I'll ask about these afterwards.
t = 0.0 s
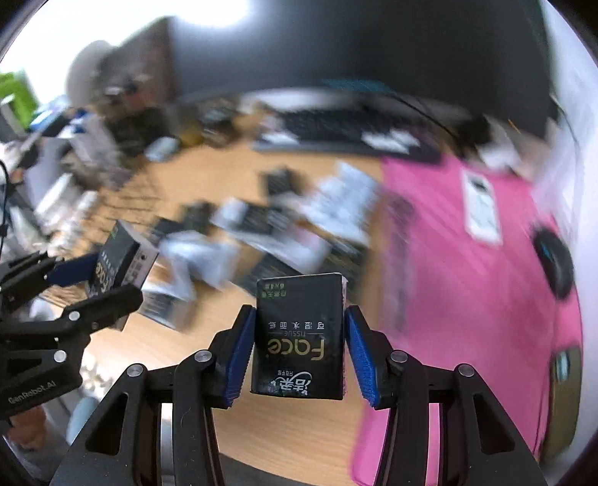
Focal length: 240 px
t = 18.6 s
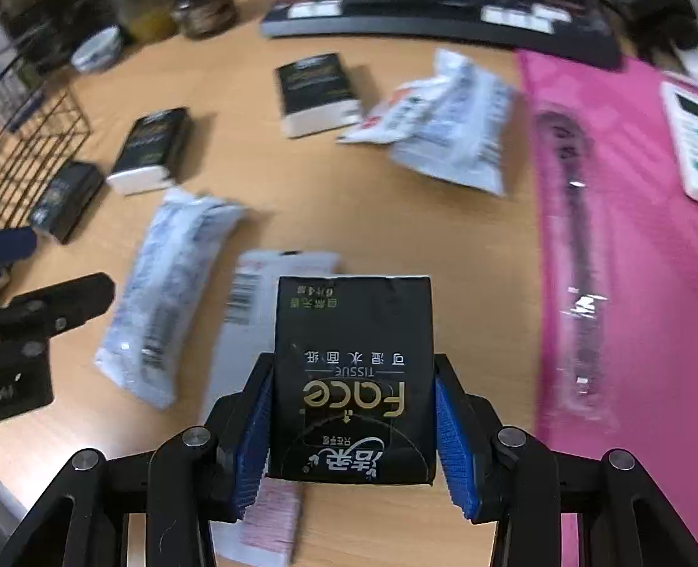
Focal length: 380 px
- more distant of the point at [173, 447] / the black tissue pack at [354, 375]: The black tissue pack at [354, 375]
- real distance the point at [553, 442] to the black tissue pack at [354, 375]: 100 mm
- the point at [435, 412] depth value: 100 mm
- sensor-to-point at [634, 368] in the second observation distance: 141 mm
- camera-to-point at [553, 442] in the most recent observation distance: 136 mm
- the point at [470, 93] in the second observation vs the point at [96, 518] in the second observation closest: The point at [96, 518] in the second observation
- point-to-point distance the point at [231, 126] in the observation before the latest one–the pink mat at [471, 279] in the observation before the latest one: 453 mm
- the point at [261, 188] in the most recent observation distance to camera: 213 mm
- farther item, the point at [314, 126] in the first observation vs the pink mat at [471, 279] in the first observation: The point at [314, 126] in the first observation
